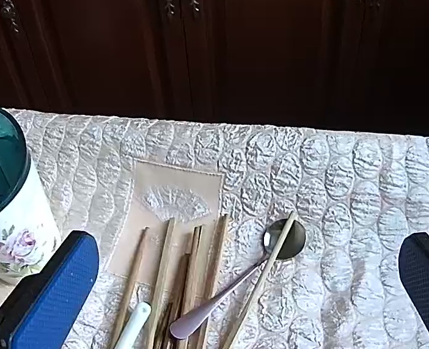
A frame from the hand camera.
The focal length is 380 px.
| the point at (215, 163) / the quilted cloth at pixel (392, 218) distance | 0.19 meters. |
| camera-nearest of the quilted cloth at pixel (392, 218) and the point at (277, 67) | The quilted cloth at pixel (392, 218). |
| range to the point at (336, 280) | 0.33 meters. |
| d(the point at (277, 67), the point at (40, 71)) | 0.60 meters. |
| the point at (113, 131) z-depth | 0.42 meters. |
